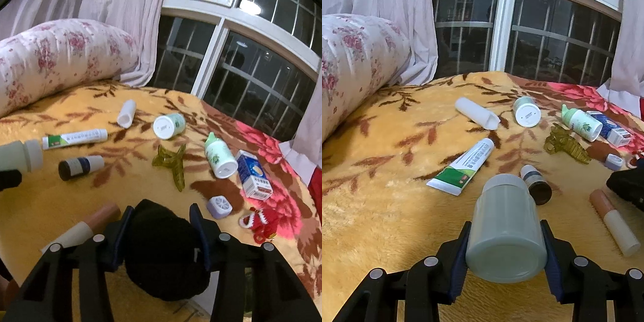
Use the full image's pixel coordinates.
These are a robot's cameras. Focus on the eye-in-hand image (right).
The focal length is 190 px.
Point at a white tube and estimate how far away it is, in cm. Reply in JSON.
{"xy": [476, 113], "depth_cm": 29.6}
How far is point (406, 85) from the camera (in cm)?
47.3
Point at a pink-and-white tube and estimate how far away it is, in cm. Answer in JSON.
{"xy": [613, 224], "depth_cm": 14.9}
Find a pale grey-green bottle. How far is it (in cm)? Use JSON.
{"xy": [505, 214], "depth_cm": 9.3}
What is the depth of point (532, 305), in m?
0.106
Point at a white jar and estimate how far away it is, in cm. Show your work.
Location: (526, 112)
Opposite edges: (513, 115), (539, 108)
Size in pixels = sqrt((539 - 513)**2 + (115 - 108)**2) = 27 px
Real size ~ 4.6 cm
Depth = focal length * real size / size in pixels = 190 * 4.6 / 27 = 32.4 cm
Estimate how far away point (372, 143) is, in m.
0.241
